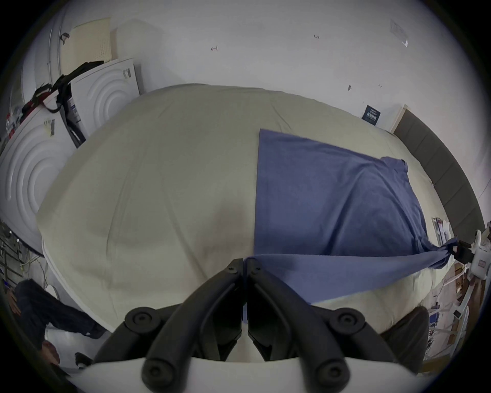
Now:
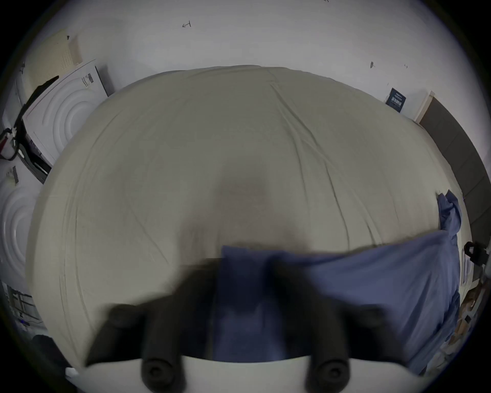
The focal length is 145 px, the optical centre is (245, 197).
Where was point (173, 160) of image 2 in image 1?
[230, 129]
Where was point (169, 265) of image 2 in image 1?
[235, 156]
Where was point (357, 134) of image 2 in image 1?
[317, 129]
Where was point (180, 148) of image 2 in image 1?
[232, 126]
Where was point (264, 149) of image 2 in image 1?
[269, 130]
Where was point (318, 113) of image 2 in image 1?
[296, 119]
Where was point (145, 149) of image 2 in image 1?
[211, 124]
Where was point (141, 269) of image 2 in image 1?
[221, 158]
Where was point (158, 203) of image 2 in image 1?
[227, 140]
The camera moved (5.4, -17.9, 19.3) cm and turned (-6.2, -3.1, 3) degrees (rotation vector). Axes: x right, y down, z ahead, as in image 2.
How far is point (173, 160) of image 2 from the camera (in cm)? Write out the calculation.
In image 1: (230, 129)
Lens distortion: too large to triangulate
Estimated depth ~ 15.8 cm
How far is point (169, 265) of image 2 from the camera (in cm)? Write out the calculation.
In image 1: (235, 156)
Lens distortion: too large to triangulate
Estimated depth ~ 10.4 cm
